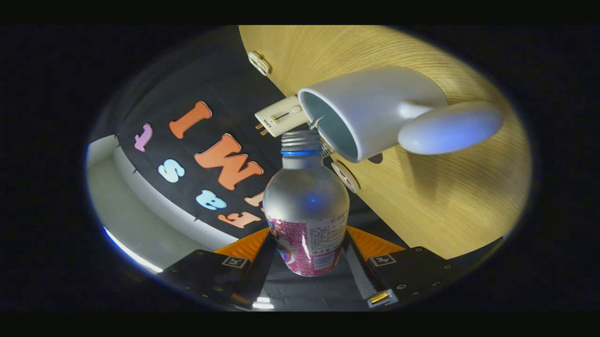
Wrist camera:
Prompt: the camera and the cream plug adapter located at (x=280, y=117) more than 25 inches apart?
Response: Nope

Prompt: the camera and the surface at (x=256, y=176) more than 80 inches apart?
Response: Nope

Prompt: the camera and the surface at (x=248, y=111) more than 60 inches apart?
Response: Nope

Prompt: the camera and the surface at (x=221, y=110) more than 50 inches apart?
Response: Nope

Prompt: the camera and the surface at (x=199, y=184) more than 80 inches apart?
Response: Nope

